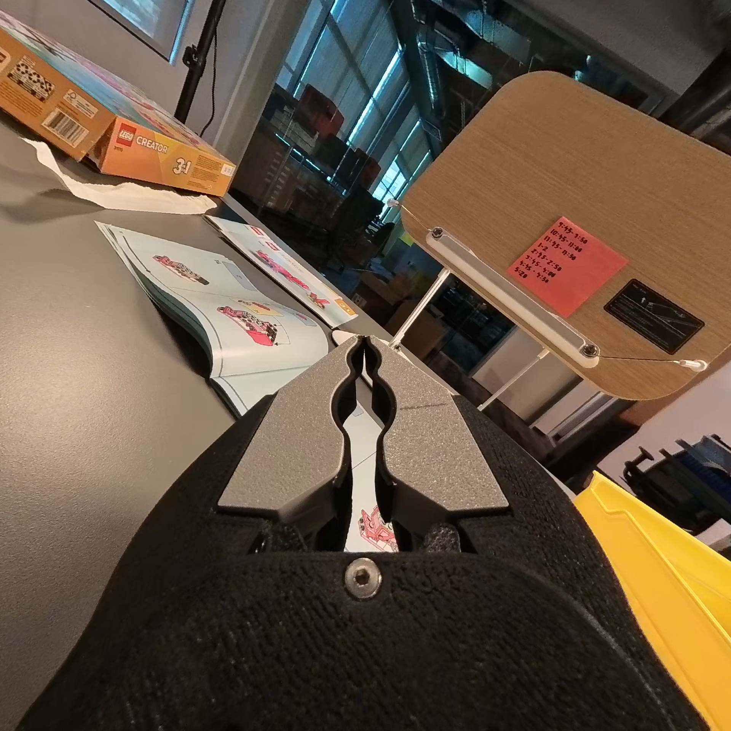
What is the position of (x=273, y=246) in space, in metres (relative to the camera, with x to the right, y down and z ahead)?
(-0.150, -0.193, 0.500)

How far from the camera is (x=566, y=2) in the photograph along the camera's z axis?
195.3 cm

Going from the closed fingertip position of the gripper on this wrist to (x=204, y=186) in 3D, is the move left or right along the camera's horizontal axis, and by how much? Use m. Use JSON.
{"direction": "left", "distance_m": 0.256}

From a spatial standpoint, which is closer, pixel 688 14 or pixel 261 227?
pixel 261 227

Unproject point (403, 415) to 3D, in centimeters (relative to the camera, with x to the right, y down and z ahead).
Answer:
(1.1, 1.4, 8.9)

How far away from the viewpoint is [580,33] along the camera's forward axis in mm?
1969

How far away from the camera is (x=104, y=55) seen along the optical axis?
86.64 inches

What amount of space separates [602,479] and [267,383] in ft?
0.82

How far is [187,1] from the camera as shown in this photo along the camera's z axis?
93.78 inches

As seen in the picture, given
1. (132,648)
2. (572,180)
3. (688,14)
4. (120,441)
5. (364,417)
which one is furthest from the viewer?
(688,14)

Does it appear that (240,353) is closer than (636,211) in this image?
Yes

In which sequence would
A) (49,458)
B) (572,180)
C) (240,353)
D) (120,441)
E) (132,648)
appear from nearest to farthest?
(132,648), (49,458), (120,441), (240,353), (572,180)

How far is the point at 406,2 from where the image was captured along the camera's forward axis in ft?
10.94

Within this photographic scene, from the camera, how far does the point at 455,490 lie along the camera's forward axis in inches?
2.67

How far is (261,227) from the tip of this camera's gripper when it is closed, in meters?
0.52

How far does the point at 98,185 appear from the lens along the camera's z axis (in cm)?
28.5

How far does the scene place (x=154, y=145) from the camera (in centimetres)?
35.9

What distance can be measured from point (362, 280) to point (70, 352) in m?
3.03

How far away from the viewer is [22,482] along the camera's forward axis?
0.11 meters

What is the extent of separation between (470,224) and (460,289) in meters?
4.10

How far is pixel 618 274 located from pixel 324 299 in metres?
0.35

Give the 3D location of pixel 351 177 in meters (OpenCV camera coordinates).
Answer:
(-0.199, -2.625, 4.276)

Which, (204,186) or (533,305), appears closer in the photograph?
(533,305)

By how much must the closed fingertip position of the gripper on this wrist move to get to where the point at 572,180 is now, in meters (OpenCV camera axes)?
(0.216, -0.179, 0.166)

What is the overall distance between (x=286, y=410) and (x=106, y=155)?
0.40 metres

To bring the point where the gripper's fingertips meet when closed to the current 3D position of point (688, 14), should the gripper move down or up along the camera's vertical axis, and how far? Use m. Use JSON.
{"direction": "up", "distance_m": 2.018}

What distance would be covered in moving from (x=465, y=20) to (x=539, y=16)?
4.156ft
